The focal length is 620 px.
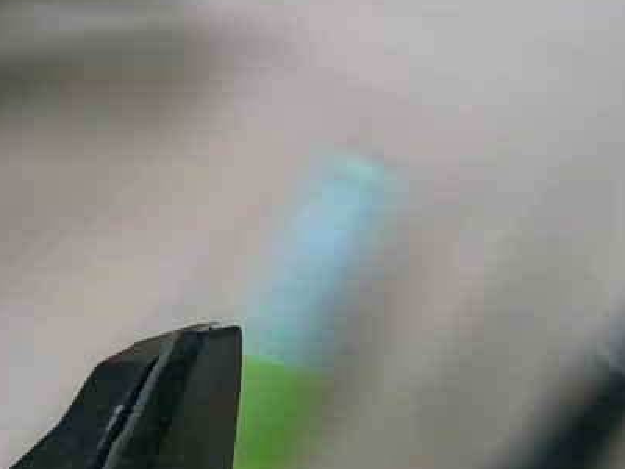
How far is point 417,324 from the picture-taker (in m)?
0.173

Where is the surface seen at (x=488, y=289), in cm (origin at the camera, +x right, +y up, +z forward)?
(5.2, -1.6, 17.9)

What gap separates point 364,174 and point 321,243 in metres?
0.032

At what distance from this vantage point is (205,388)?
7.9cm

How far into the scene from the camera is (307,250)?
0.186 meters

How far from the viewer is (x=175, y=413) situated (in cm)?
6.9

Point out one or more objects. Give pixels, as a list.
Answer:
- highlighter (302, 316)

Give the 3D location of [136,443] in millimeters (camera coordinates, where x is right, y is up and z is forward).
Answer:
(-18, -21, 63)

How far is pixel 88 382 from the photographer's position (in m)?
0.072

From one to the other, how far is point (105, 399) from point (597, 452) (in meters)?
0.117

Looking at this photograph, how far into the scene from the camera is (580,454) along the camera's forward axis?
135mm

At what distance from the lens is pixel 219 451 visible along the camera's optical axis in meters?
0.084

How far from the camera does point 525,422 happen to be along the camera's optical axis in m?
0.155
